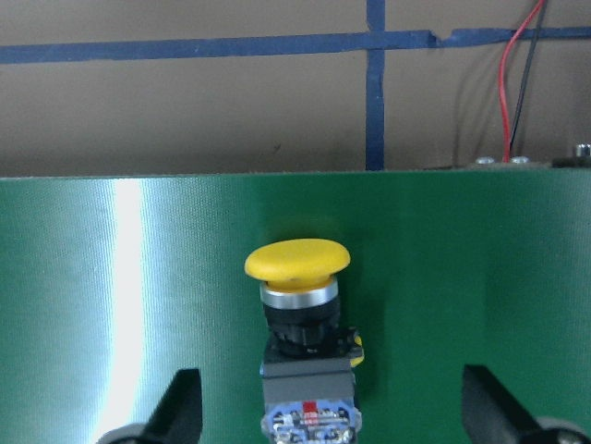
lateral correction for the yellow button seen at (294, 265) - 1.3 centimeters left.
